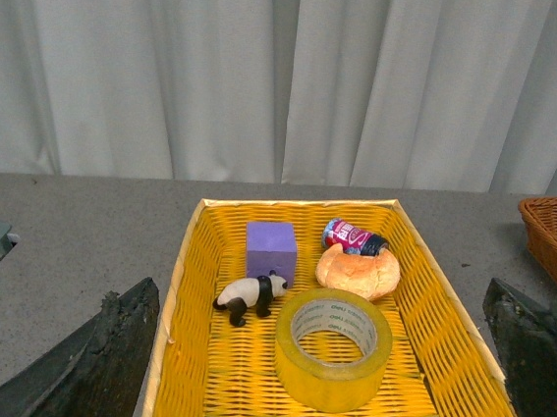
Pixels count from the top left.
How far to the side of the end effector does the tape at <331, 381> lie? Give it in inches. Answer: Looks like 1.3 in right.
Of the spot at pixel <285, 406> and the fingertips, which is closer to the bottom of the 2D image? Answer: The spot at pixel <285, 406> is closer to the bottom edge than the fingertips.
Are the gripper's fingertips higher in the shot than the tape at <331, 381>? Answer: Yes.
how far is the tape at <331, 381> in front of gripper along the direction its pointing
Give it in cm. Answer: 14.1 cm forward.
